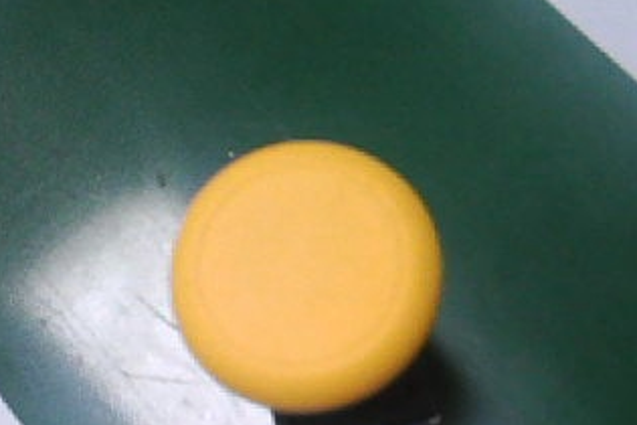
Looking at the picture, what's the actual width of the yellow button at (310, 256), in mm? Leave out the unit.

36

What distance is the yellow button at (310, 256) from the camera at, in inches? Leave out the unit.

5.2

